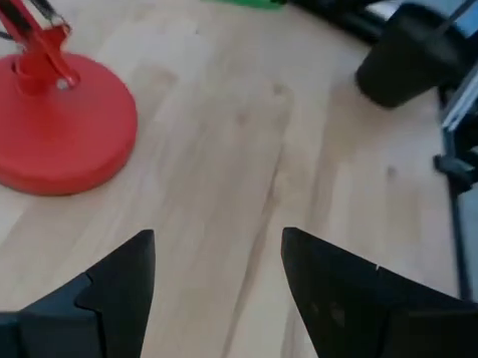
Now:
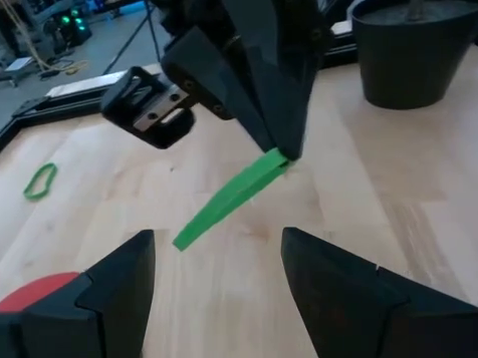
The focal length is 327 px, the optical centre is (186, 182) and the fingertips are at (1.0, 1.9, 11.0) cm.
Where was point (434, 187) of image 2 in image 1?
[351, 156]
